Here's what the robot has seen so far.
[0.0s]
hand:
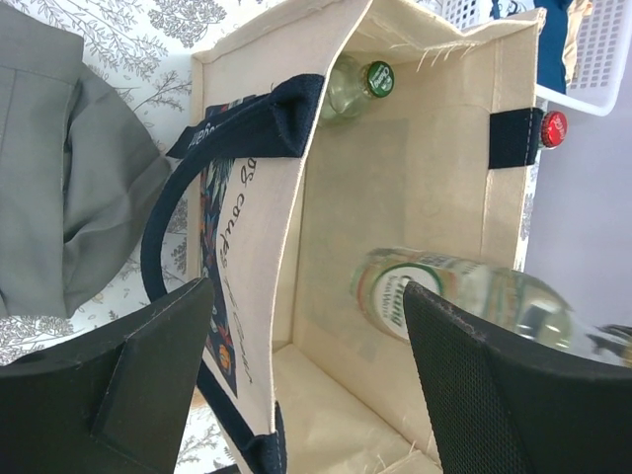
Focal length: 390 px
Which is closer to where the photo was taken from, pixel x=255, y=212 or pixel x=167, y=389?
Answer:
pixel x=167, y=389
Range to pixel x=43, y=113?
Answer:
0.302 metres
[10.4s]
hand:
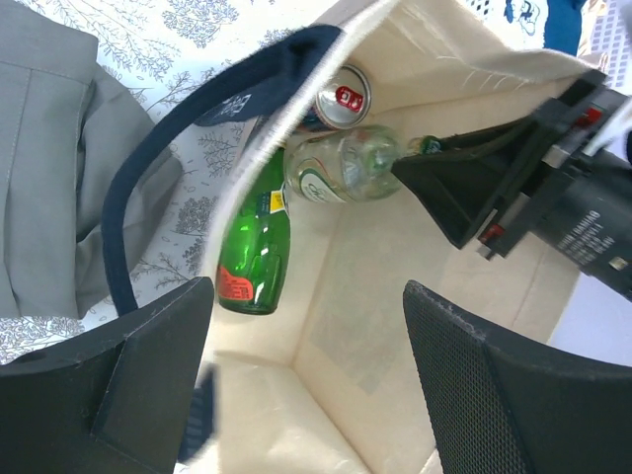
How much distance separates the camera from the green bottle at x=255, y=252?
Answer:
0.373 metres
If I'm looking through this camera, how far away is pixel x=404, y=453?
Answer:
0.312 metres
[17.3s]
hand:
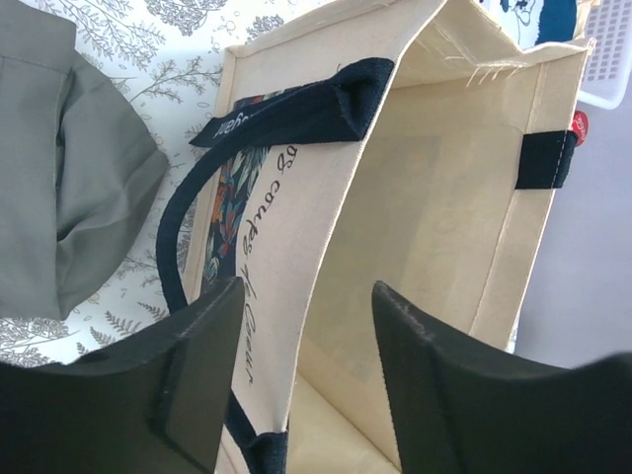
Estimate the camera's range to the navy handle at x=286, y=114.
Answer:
0.199 metres
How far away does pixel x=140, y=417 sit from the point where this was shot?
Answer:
0.063 metres
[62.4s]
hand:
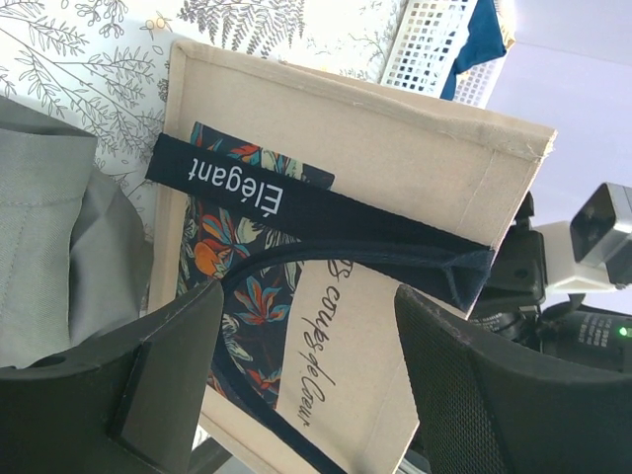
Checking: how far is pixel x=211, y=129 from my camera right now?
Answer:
0.284 metres
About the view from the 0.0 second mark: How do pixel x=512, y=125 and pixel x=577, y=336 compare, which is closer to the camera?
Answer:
pixel x=577, y=336
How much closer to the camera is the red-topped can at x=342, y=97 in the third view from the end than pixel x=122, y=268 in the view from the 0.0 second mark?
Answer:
0.072 metres
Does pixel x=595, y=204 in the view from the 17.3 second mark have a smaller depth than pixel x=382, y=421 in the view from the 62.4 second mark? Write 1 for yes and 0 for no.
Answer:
0
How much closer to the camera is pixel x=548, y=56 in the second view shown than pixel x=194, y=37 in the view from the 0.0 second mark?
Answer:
0.159 metres
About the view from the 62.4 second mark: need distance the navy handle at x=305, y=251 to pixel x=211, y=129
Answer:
0.120 metres
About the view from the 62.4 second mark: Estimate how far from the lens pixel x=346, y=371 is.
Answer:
0.261 metres
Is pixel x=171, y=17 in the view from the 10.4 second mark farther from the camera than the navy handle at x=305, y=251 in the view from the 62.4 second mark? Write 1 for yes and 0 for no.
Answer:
1
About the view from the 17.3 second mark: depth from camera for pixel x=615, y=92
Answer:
0.592 metres
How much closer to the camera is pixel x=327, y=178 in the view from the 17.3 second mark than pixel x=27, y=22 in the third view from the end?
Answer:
0.107 metres
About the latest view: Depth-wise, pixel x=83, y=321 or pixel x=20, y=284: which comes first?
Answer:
pixel x=20, y=284
